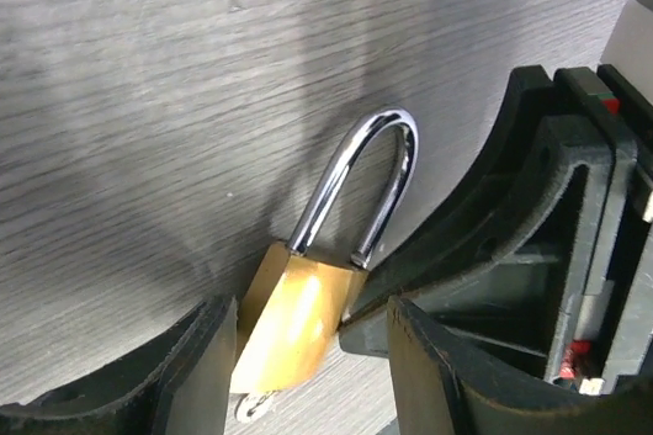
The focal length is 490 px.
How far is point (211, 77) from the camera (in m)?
0.121
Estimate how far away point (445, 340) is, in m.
0.103
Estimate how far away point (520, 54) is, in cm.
21.9
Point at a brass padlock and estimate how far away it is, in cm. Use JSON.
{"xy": [298, 297], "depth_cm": 16.6}
